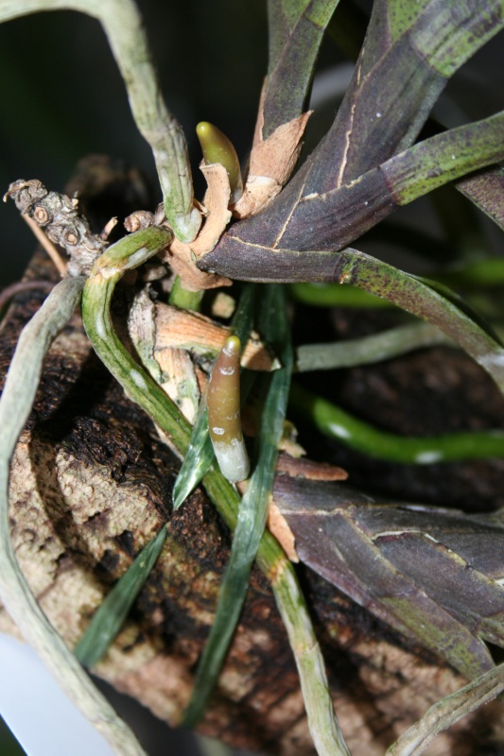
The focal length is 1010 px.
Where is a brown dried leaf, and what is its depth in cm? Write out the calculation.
Position in the image: (205, 235)
Opposite edges: (188, 288), (222, 165)
Apparent span = √((222 − 188)² + (288 − 165)²) = 128 px
True span ≈ 1.9 cm
Distance = focal length × true span / apparent span = 1010 × 1.9 / 128 = 15.0 cm
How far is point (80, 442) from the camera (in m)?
0.159
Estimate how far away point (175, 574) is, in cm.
17.1
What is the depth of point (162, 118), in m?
0.129
